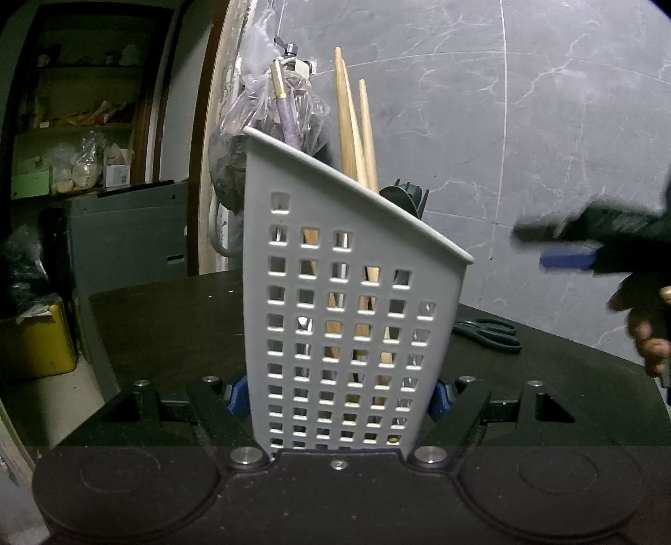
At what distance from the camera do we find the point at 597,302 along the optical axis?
346 mm

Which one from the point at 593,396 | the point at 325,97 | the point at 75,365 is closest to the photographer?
the point at 593,396

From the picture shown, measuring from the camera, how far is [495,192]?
1.411 feet

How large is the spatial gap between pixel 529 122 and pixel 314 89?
0.482 metres

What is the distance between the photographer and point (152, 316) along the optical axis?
1.089 feet

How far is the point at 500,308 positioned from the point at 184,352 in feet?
1.479

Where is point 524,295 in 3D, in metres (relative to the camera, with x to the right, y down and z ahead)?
(0.290, 0.011, 0.427)

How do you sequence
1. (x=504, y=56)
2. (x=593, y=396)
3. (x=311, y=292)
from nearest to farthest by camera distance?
(x=311, y=292), (x=593, y=396), (x=504, y=56)

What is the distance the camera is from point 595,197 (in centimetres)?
32.3

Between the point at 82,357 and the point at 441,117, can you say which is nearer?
the point at 441,117

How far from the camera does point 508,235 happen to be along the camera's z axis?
429mm

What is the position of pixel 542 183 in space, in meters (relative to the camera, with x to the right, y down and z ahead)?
(0.304, -0.156, 0.375)

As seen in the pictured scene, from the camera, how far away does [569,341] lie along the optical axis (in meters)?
0.379

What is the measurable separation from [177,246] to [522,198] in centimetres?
108.7

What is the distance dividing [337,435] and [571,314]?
0.439 m

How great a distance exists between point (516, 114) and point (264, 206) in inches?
18.87

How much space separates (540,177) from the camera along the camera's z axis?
37.6 cm

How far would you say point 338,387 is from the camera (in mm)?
111

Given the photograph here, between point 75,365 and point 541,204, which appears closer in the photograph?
point 541,204

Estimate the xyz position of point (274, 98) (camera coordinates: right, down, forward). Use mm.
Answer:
(-114, -338, 475)

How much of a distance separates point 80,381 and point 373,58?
1.658m

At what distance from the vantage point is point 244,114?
0.455 m

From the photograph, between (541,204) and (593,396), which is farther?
(541,204)
